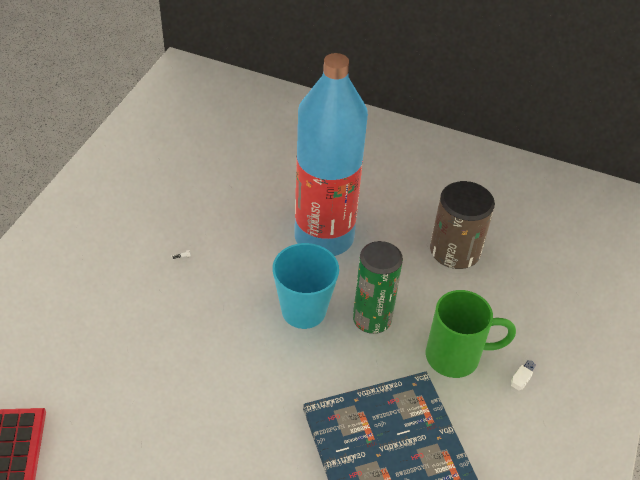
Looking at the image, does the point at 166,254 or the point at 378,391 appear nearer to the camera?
the point at 378,391

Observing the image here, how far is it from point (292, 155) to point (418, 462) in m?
0.56

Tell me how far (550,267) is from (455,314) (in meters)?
0.20

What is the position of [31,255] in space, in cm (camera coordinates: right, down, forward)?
(-40.5, 2.2, 121.3)

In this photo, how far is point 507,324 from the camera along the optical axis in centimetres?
107.3

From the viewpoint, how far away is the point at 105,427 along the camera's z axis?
1.04 metres

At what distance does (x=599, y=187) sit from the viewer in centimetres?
135.1

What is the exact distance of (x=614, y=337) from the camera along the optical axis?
1162mm

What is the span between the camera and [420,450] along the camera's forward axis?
102.3cm

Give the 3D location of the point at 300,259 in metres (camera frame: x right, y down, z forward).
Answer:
(-0.026, 0.026, 1.143)

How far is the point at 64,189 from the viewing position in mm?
1300

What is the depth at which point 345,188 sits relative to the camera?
113.7 centimetres

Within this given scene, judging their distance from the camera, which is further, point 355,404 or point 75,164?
point 75,164

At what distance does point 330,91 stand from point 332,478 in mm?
456

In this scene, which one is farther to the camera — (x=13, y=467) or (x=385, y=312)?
(x=385, y=312)

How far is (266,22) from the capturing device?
1.42 metres

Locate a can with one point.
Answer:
(461,224)

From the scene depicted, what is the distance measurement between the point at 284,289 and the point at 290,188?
0.915 ft
